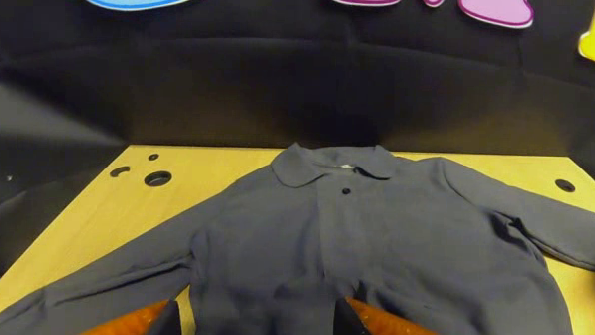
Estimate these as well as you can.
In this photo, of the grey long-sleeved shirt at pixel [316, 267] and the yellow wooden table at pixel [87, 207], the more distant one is the yellow wooden table.
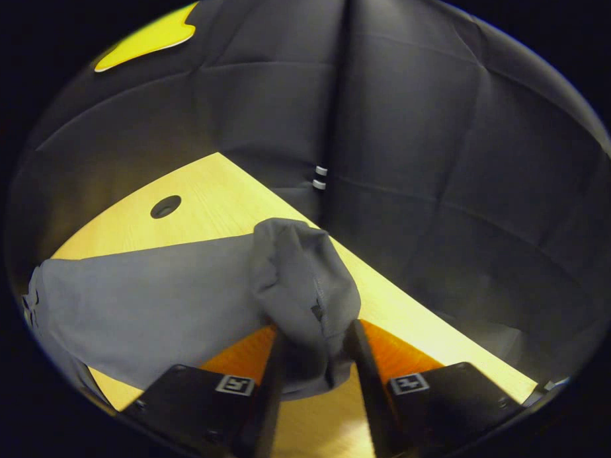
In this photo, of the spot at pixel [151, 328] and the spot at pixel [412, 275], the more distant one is the spot at pixel [412, 275].
